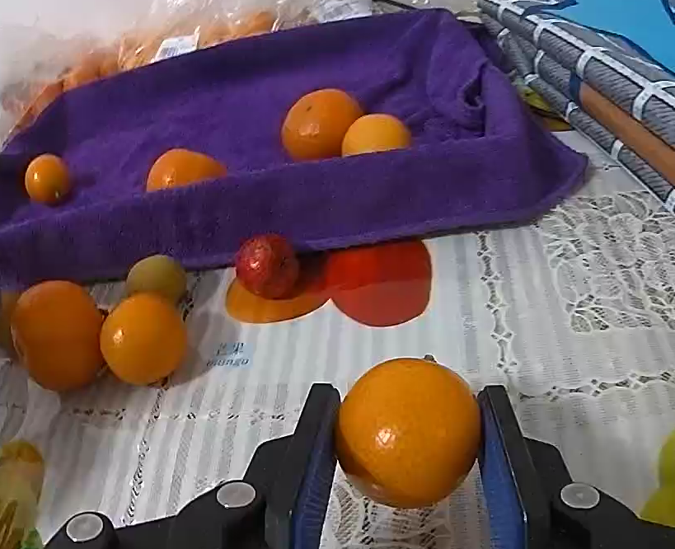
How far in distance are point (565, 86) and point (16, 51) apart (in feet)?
1.521

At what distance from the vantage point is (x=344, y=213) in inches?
7.88

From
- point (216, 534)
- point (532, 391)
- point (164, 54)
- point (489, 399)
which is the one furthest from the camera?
point (164, 54)

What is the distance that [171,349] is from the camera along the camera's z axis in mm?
172

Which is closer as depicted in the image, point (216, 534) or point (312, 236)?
point (216, 534)

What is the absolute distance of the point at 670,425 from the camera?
124 millimetres

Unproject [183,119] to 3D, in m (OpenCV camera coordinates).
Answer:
(-0.113, -0.109, 0.341)

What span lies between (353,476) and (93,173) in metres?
0.291

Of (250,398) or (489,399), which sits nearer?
(489,399)

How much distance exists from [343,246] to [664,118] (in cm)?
14.4

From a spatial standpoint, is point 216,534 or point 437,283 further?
point 437,283

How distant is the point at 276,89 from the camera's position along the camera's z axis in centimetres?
34.2

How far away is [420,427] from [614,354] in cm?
8.7

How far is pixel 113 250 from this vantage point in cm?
21.6

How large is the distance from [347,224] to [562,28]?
0.159 meters

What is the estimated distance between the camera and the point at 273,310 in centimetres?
19.6

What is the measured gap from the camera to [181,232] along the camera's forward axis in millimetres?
209

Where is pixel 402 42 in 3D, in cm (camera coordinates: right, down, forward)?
(4.1, -16.0, 32.3)

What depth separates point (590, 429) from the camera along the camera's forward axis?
0.131 m

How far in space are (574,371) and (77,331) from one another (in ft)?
0.568

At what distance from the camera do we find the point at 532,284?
17.6 centimetres

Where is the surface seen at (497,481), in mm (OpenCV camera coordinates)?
(30, 40, 88)

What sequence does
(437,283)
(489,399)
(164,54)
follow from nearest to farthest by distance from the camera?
(489,399)
(437,283)
(164,54)
